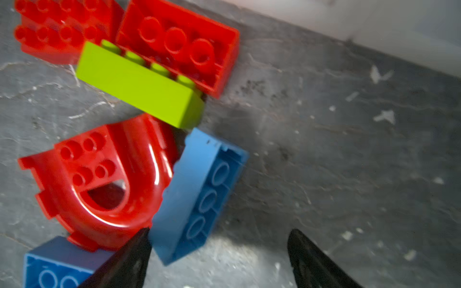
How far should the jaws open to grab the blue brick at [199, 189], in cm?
3.3 centimeters
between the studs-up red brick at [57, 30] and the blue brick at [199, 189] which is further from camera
The studs-up red brick
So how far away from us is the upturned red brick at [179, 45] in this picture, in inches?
3.6 inches
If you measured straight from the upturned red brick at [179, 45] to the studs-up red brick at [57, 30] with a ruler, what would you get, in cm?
8.2 centimeters
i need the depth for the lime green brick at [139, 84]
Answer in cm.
8.4 centimeters
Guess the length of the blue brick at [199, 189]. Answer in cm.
6.3 centimeters
